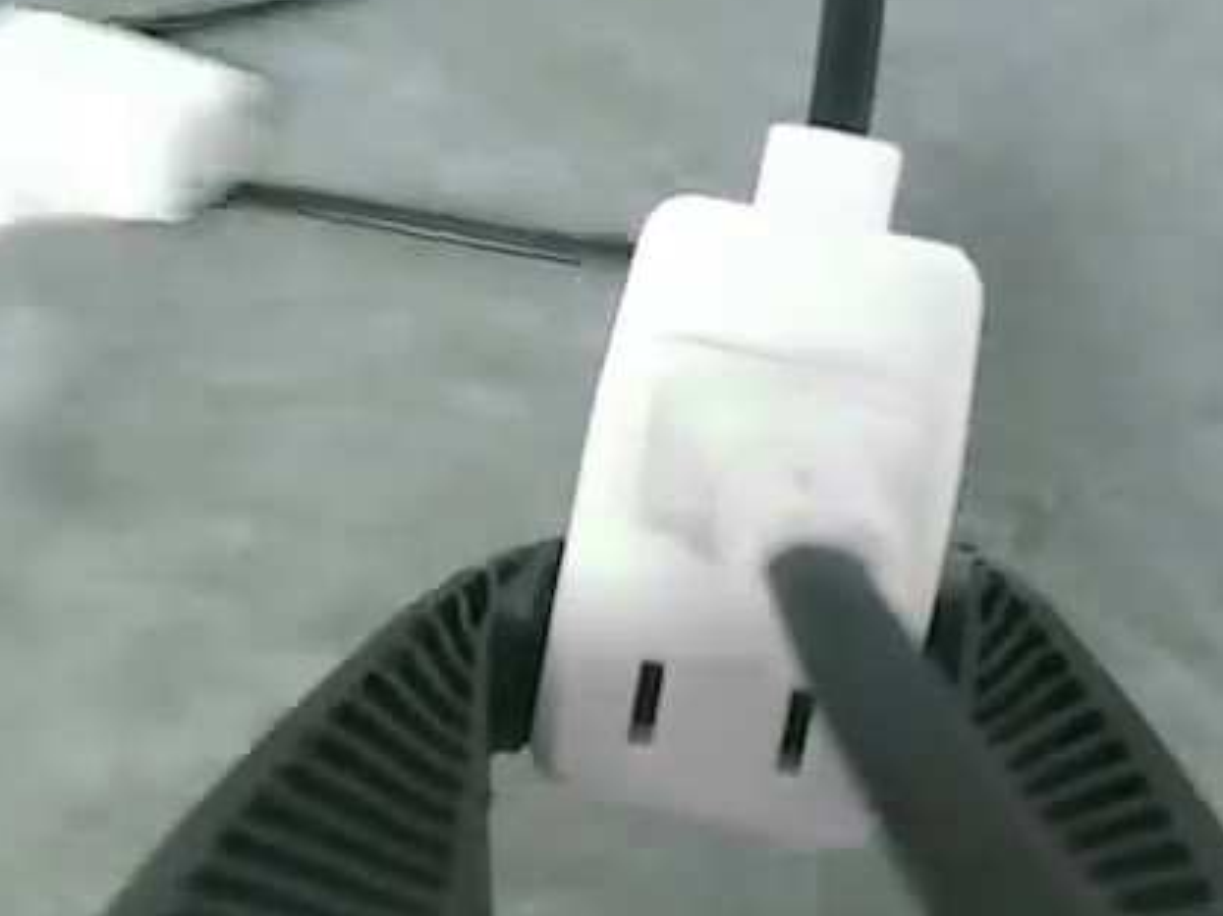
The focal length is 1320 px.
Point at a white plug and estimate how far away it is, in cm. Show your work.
Position in the image: (791, 360)
Endpoints: (692, 815), (848, 138)
Size in the image = √((848 − 692)² + (815 − 138)²) = 695 px
Real size ≈ 6.2 cm
Depth = focal length × real size / size in the image = 1320 × 6.2 / 695 = 11.8 cm
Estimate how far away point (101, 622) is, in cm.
22.5
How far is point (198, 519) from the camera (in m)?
0.231
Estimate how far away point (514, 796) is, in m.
0.224
